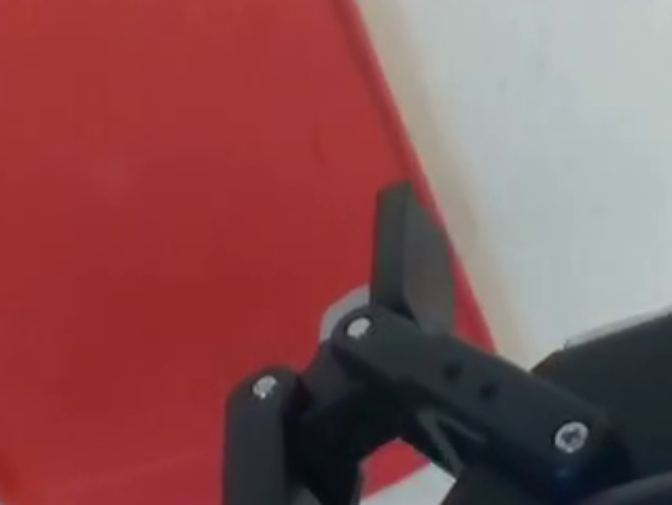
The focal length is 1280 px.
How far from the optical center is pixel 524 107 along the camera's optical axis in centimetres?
50.7

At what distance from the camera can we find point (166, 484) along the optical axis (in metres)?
0.643

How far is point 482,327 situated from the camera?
56.5 centimetres

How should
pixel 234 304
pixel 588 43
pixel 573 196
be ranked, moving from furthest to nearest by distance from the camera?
pixel 234 304
pixel 573 196
pixel 588 43

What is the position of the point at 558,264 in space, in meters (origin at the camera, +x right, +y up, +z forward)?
(0.097, -0.005, 0.554)

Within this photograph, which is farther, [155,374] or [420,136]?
[155,374]

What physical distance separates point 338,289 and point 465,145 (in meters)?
0.091

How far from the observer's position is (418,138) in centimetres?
51.9

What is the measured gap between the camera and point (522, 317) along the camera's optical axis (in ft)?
1.882

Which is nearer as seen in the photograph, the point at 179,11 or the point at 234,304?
the point at 179,11

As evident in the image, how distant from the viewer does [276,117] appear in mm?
515

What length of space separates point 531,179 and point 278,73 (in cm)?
11.2

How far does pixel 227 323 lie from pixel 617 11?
0.223 metres

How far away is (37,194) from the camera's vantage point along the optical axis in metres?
0.546

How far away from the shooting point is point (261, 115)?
0.516 metres

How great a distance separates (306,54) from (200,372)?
0.578ft

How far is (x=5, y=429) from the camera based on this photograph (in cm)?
63.4

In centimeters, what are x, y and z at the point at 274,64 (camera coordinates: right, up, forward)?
(-2.3, 7.2, 50.2)

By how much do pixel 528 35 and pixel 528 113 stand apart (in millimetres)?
35

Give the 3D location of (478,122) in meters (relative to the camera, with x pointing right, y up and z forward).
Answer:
(0.057, 0.052, 0.512)

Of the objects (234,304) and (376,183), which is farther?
(234,304)

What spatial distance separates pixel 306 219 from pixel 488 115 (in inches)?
3.57

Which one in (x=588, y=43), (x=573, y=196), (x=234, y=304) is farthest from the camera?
(x=234, y=304)
